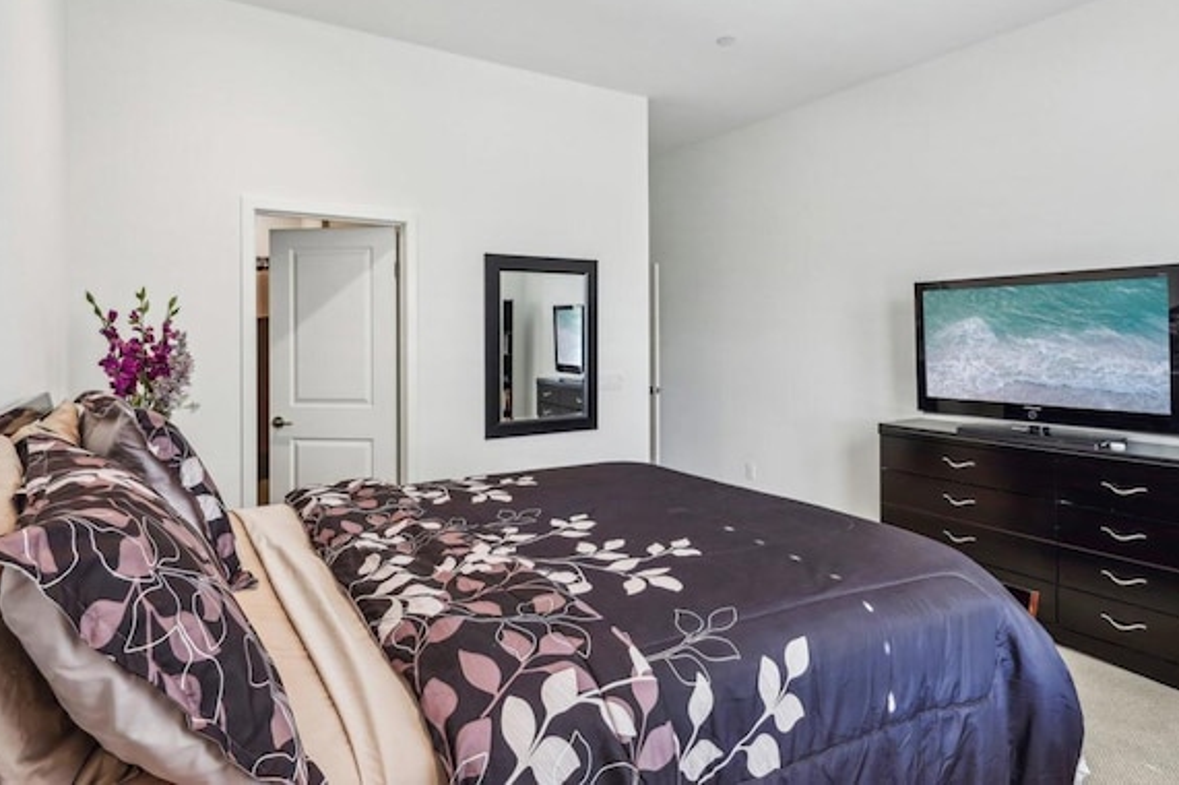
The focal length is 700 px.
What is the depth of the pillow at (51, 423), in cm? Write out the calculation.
Opposite edges: (11, 436), (80, 436)
Real size ≈ 16.2 cm
Size in pixels = 80 - 11 = 69 px
Depth = focal length * real size / size in pixels = 700 * 16.2 / 69 = 164.3 cm
